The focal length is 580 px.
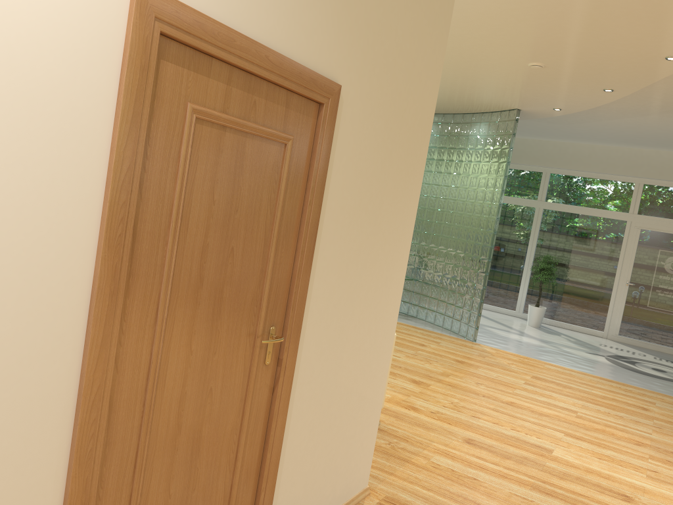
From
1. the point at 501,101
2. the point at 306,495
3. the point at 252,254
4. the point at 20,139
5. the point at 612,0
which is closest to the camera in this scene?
the point at 20,139

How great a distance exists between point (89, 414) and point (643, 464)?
4.57 metres

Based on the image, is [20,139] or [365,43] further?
[365,43]

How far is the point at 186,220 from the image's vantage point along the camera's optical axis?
5.87 ft

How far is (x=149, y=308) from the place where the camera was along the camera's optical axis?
173 centimetres

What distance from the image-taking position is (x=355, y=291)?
283cm

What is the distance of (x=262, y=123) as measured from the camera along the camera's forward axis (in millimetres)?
2010

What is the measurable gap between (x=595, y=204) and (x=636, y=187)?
29.0 inches

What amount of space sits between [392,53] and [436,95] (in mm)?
596

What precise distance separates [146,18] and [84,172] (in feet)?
1.41

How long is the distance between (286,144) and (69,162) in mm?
887

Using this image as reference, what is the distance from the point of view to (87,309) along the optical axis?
1.53 m

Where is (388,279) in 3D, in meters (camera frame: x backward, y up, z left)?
(-3.12, -0.14, -0.28)

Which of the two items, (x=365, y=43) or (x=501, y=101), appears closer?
(x=365, y=43)

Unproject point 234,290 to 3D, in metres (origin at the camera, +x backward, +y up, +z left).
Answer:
(-2.05, -0.14, 0.36)

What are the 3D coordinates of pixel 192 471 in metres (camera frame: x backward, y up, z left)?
(-2.04, -0.77, 0.50)

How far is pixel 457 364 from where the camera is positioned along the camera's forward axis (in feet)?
22.7

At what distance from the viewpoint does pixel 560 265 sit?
36.9ft

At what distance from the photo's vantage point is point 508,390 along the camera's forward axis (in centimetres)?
618

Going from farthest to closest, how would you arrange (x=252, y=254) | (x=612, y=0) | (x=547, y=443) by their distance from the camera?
(x=547, y=443) → (x=612, y=0) → (x=252, y=254)

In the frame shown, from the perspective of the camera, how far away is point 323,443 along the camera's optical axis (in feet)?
9.29

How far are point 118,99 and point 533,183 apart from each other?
1102 centimetres

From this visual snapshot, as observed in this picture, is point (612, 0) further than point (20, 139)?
Yes
